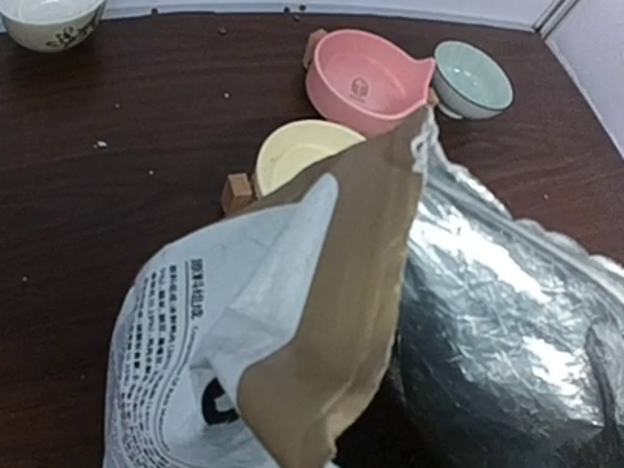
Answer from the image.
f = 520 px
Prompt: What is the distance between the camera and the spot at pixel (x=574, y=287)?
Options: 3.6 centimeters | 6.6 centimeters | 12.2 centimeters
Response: 12.2 centimeters

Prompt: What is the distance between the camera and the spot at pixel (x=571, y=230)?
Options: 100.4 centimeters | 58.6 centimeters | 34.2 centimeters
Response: 58.6 centimeters

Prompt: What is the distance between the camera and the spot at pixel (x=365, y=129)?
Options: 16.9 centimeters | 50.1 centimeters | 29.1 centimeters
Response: 50.1 centimeters

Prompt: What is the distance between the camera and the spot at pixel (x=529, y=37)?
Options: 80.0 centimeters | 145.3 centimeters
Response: 80.0 centimeters

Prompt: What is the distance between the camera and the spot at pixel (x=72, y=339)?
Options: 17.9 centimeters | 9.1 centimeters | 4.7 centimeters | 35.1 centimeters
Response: 35.1 centimeters

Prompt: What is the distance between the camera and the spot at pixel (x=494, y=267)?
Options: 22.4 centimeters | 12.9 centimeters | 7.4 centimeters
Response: 12.9 centimeters

